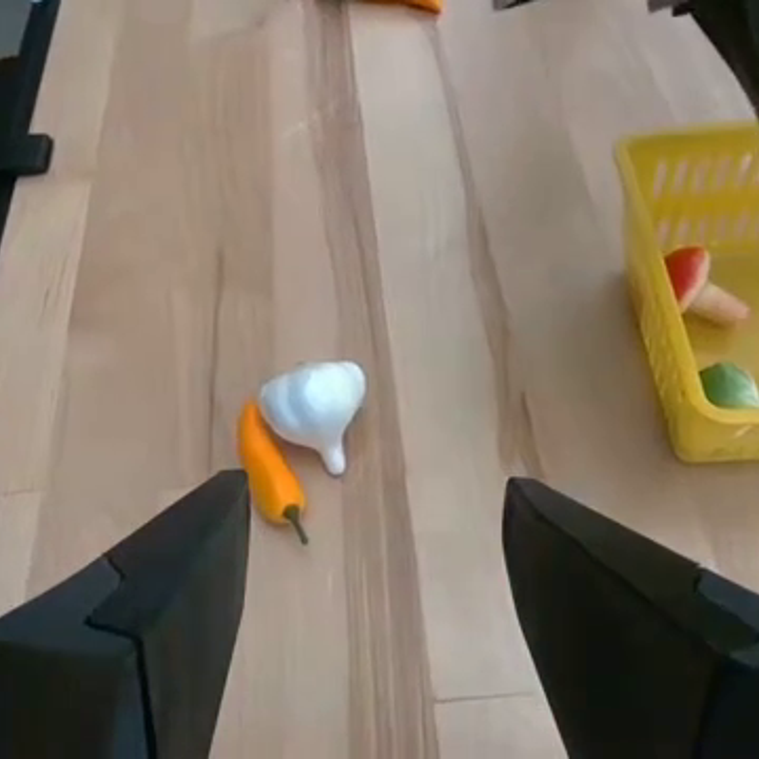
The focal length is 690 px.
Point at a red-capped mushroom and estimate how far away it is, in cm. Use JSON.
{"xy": [703, 298], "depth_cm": 24.3}
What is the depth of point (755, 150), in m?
0.235
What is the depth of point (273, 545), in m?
0.242
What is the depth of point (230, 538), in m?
0.088
